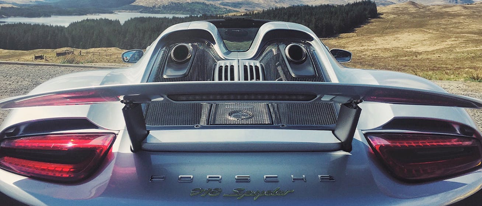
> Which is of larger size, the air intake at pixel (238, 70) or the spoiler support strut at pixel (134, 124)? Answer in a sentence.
For the air intake at pixel (238, 70) versus the spoiler support strut at pixel (134, 124), the larger object is the air intake.
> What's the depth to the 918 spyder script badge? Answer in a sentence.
The distance between the lens and the 918 spyder script badge is 1.1m.
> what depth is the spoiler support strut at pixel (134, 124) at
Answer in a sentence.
The camera sees the spoiler support strut at pixel (134, 124) at a depth of 1.3m.
